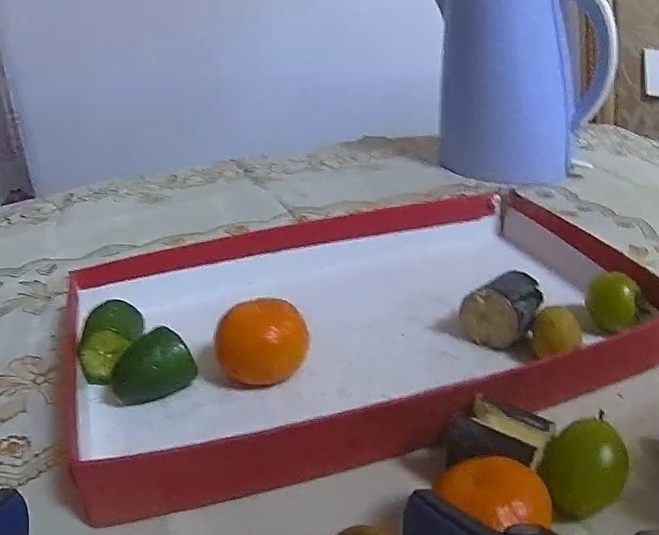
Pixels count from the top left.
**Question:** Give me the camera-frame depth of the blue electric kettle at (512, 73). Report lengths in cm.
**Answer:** ~56.7 centimetres

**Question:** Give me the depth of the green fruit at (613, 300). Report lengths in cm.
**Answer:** ~30.7 centimetres

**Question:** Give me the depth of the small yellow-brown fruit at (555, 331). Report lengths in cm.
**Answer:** ~28.0 centimetres

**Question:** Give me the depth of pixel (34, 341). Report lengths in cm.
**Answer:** ~32.7 centimetres

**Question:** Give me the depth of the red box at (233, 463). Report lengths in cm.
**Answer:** ~20.0 centimetres

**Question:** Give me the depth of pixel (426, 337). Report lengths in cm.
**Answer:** ~31.8 centimetres

